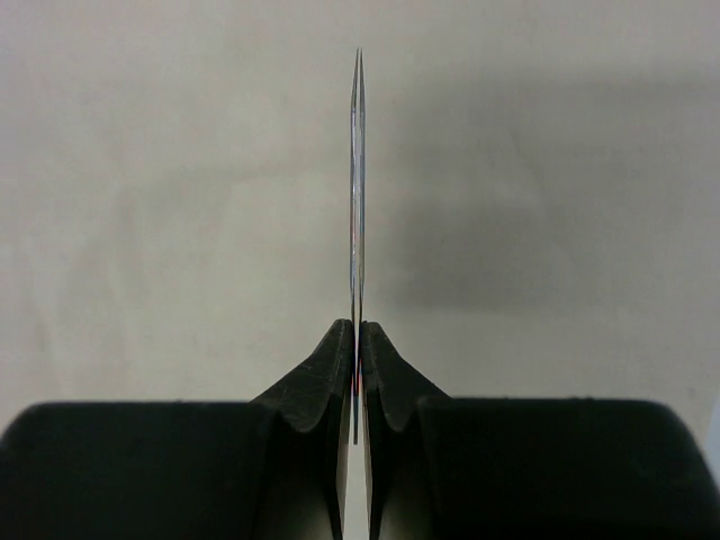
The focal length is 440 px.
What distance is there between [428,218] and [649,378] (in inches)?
4.84

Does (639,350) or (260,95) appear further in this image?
(639,350)

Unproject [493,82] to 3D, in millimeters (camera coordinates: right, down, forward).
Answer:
(49, -67, 159)

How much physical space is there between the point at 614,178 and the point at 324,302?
12.5cm

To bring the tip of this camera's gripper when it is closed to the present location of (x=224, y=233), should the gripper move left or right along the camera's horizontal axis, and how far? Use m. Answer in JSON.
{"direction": "left", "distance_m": 0.052}

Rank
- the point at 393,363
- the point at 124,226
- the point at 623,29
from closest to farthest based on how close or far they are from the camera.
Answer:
the point at 393,363
the point at 623,29
the point at 124,226

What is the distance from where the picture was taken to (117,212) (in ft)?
0.60

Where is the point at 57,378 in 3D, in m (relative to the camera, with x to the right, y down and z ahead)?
(-0.144, 0.053, 0.210)

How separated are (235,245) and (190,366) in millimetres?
64

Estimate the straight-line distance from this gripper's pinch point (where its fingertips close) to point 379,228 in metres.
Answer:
0.05

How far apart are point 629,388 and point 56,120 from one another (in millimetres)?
266

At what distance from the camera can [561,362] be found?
193 mm

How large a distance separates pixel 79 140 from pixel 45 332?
92 mm

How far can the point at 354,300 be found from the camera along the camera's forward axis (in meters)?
0.19

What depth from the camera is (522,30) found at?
15.4 cm

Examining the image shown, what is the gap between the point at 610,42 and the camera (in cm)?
15.3

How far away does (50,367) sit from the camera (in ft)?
0.68

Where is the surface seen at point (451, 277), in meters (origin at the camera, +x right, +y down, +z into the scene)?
(0.039, 0.004, 0.184)

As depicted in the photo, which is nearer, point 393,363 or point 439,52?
point 393,363

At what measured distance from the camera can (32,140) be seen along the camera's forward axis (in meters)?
0.18

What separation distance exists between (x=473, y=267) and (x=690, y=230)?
0.279 ft

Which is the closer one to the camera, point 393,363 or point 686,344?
point 393,363

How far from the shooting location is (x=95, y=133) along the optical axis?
0.569ft

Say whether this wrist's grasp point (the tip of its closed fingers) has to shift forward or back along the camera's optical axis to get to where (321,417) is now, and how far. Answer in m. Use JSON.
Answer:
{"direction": "back", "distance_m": 0.080}

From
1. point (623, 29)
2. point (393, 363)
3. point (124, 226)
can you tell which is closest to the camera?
point (393, 363)

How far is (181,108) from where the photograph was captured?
6.63 inches

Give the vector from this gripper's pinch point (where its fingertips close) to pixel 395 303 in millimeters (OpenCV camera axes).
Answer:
(19, -4, 40)
